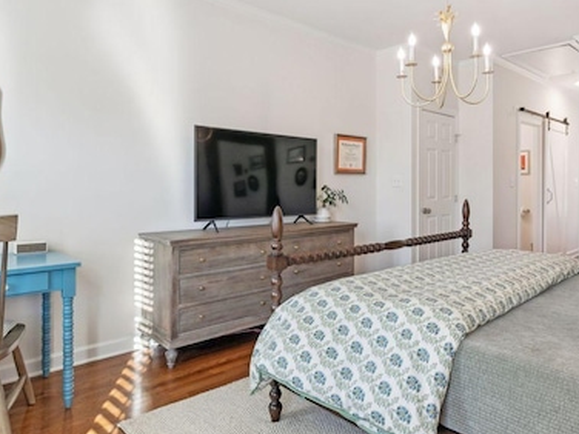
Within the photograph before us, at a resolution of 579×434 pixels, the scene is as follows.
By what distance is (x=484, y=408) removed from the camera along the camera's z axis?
1297 mm

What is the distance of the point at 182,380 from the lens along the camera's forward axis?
2.67 metres

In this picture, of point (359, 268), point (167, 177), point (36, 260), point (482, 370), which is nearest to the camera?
point (482, 370)

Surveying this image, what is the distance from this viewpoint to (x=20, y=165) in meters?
2.70

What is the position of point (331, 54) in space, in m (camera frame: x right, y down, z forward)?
(0.43, -1.61, 4.20)

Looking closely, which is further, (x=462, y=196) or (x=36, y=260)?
(x=462, y=196)

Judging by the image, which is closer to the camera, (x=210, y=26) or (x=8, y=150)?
(x=8, y=150)

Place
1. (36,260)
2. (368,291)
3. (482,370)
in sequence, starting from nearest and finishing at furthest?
1. (482,370)
2. (368,291)
3. (36,260)

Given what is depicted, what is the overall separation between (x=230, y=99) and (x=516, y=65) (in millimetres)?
3744

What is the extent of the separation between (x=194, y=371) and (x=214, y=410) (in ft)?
1.80

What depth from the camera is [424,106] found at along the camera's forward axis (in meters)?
4.57

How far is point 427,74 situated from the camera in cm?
466

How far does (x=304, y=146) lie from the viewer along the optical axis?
12.4ft

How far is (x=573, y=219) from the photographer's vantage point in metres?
6.72

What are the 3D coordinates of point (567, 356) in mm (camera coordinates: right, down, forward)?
(831, 415, 1227)

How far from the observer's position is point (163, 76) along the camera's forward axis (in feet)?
10.4

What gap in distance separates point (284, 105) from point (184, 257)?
1.73 m

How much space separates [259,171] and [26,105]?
156 centimetres

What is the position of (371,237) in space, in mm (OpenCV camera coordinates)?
(935, 226, 4751)

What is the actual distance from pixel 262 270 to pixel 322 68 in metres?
2.12

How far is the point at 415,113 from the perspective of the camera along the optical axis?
14.6 ft

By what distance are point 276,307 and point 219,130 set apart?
1663mm

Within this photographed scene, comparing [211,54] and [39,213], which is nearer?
[39,213]
